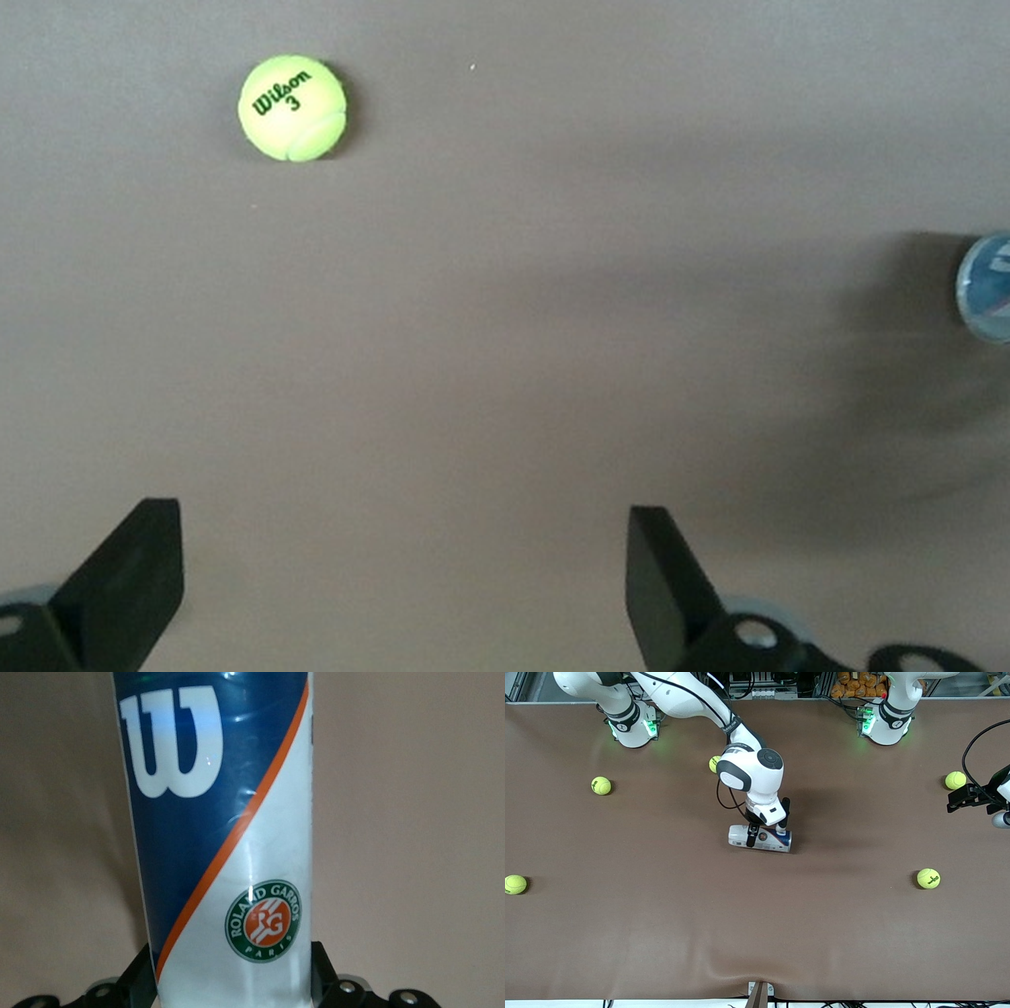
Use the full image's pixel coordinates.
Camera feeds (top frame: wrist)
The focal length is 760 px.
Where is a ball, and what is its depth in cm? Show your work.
Location: (291, 110)
Edges: (237, 108), (348, 108)
Apparent size = 348 - 237 = 111 px
Physical size ≈ 7.0 cm
Depth = focal length × physical size / apparent size = 760 × 7.0 / 111 = 47.9 cm
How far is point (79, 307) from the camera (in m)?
0.557
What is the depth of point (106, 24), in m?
0.513
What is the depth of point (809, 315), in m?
0.570
